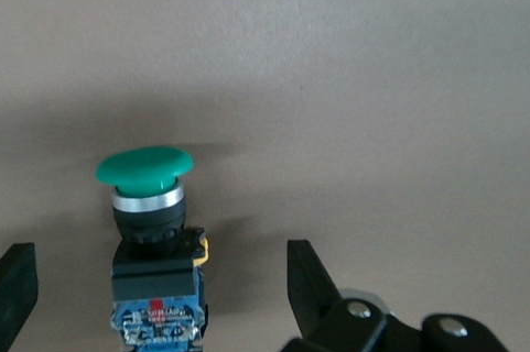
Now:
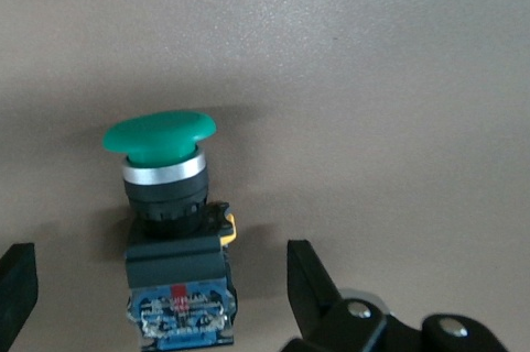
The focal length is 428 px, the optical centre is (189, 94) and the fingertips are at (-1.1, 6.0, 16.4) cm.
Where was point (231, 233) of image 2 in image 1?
[204, 256]
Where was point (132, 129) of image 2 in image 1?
[121, 164]
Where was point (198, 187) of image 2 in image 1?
[176, 215]
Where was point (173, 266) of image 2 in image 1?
[152, 283]
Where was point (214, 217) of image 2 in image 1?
[190, 240]
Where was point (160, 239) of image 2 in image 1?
[142, 259]
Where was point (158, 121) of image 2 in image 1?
[143, 157]
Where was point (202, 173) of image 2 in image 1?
[180, 203]
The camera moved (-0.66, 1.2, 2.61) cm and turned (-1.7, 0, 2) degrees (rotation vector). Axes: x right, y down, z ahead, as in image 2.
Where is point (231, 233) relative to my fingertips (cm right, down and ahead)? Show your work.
Match in image 1: (204, 256)
Lens distortion: small
With the camera's turn undone = (204, 256) rotated by (1.7, 0, -2) degrees = (209, 241)
Parallax in x = 209 - 231 = -22 px
Pixels from centre = 209 - 189 = 20 px
Depth = (focal length * move right - pixels from centre * move ahead) / parallax = (428 * (-0.66) - 20 * 2.61) / (-22) = (-282.48 - 52.2) / (-22) = -334.68 / (-22) = 15.2 cm
Right of the camera = (x - centre x) * depth / focal length = (231 - 189) * 15.2 / 428 = 1.5 cm
Down from the camera = (y - centre y) * depth / focal length = (233 - 94) * 15.2 / 428 = 4.9 cm
Offset = (right, down, depth) - fingertips = (1.5, 4.9, 15.2) - (-1.1, 6.0, 16.4) = (2.6, -1.1, -1.2) cm
Between the fingers? maybe
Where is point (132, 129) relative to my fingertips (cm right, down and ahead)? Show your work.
Match in image 1: (121, 164)
Lens distortion: small
With the camera's turn undone = (121, 164) rotated by (1.7, 0, -2) degrees = (124, 153)
Parallax in y = 153 - 129 = 24 px
Pixels from centre = 153 - 94 = 59 px
Depth = (focal length * move down - pixels from centre * move ahead) / parallax = (428 * 1.2 - 59 * 2.61) / 24 = (513.6 - 153.99) / 24 = 359.61 / 24 = 15.0 cm
Right of the camera = (x - centre x) * depth / focal length = (132 - 189) * 15.0 / 428 = -2.0 cm
Down from the camera = (y - centre y) * depth / focal length = (129 - 94) * 15.0 / 428 = 1.2 cm
Offset = (right, down, depth) - fingertips = (-2.0, 1.2, 15.0) - (-1.1, 6.0, 16.4) = (-0.9, -4.8, -1.4) cm
Between the fingers? no
